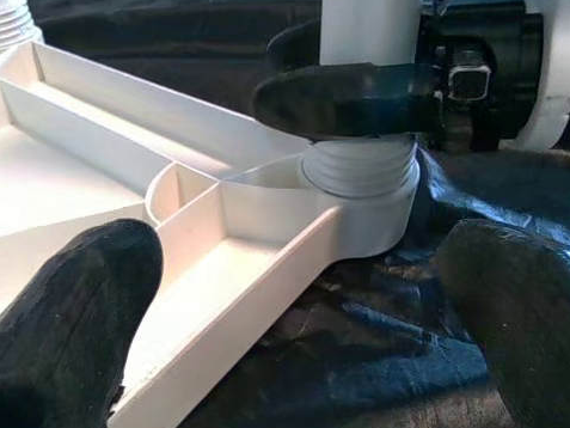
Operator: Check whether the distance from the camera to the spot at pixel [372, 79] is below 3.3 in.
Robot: No
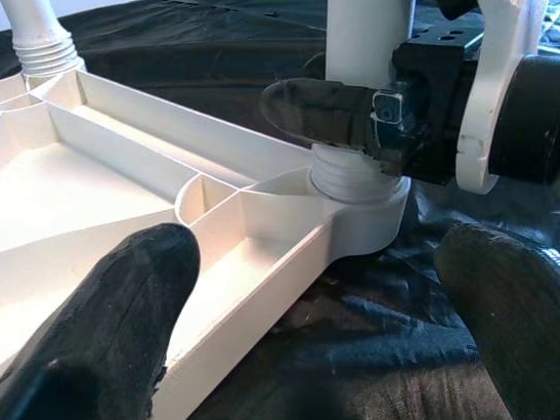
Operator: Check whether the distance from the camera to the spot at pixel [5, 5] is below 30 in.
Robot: Yes
